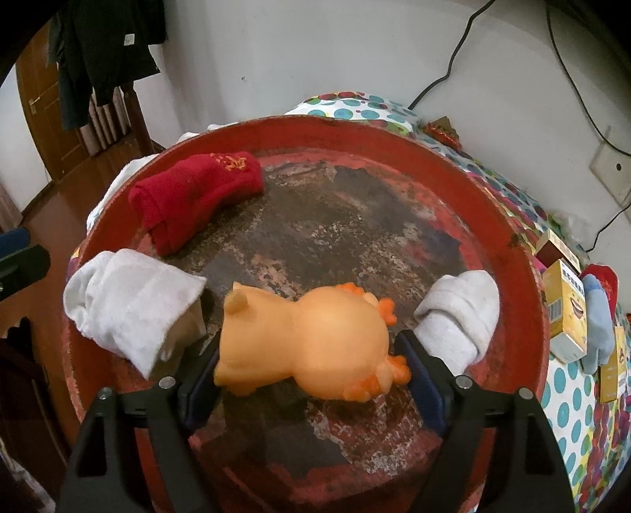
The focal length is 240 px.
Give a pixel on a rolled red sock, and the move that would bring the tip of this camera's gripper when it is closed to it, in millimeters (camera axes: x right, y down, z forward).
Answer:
(197,193), offset (-76, -84, 9)

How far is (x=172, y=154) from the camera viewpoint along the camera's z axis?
0.167m

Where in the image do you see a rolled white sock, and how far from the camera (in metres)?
(130, 308), 0.081 metres

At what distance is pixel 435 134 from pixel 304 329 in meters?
0.346

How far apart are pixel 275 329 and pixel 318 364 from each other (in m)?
0.021

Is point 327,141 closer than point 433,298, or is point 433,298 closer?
point 433,298

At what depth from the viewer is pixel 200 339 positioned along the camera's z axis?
4.72 inches

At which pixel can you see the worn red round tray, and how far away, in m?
[355, 130], 0.215 m

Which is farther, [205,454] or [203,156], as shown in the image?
[203,156]

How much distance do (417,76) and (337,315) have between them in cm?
37.8

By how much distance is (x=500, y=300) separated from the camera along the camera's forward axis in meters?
0.144

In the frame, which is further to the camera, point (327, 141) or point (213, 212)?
point (327, 141)

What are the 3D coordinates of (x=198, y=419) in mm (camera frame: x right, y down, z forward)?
(-39, 52, 64)

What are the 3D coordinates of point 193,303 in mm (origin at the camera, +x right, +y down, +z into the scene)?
(-59, 17, 106)

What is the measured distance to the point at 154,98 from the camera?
84.3 cm

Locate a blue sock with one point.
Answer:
(600,324)

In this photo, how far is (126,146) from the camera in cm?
141.5

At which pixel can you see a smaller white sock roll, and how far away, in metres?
(458, 316), 0.106 metres

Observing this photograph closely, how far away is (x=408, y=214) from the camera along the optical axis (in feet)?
0.621

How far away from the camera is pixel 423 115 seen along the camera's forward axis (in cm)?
29.8

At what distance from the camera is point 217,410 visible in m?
0.101

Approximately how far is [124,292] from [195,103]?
91.5 centimetres

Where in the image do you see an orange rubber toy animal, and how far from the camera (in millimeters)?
[308, 336], 87 millimeters
